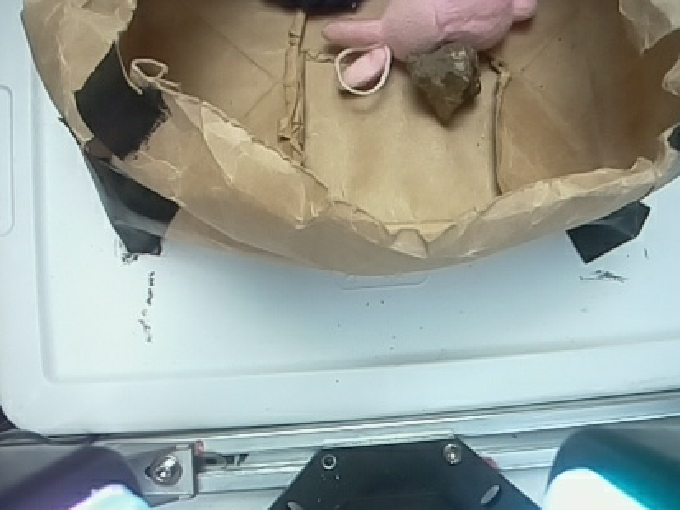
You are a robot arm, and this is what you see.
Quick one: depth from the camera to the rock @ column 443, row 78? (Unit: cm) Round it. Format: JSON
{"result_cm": 26}
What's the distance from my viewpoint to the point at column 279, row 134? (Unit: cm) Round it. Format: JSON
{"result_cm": 28}
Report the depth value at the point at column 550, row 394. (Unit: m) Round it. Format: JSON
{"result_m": 0.27}
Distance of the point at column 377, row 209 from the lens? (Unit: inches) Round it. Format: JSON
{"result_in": 11}
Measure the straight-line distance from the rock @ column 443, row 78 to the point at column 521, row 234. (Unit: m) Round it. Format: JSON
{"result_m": 0.13}
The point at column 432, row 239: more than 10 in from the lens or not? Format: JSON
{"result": false}
